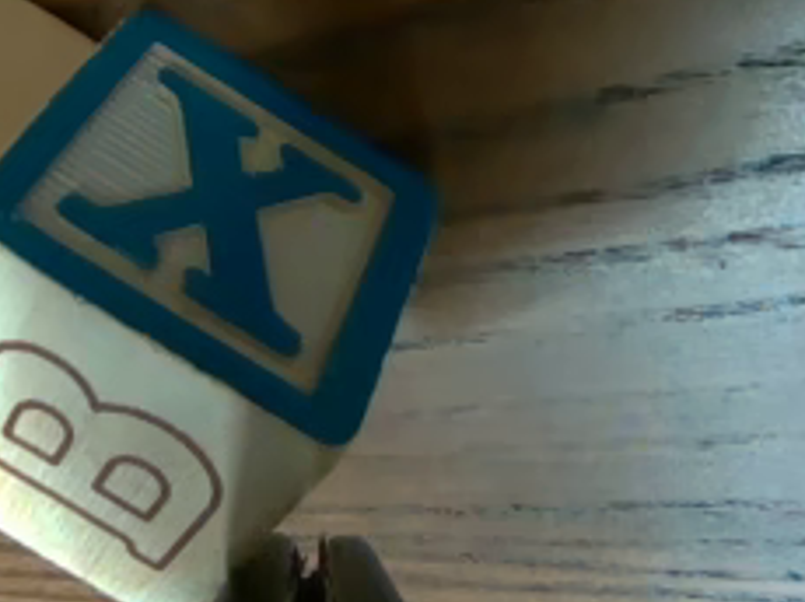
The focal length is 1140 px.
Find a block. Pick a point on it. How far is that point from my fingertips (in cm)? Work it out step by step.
Where the fingertips would meet: pixel (299, 598), depth ≈ 9.5 cm
Block: pixel (152, 330), depth ≈ 7.5 cm
Forward = object depth − fingertip depth = 7.5 − 9.5 = -2.0 cm
Right of the fingertips ≈ -1.0 cm
Down from the fingertips ≈ -2.5 cm
Total distance = √(forward² + right² + down²) = √((-2.0)² + (-1.0)² + (-2.5)²) = 3.4 cm
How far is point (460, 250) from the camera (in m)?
0.102
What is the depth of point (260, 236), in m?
0.084
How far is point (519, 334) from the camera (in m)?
0.105
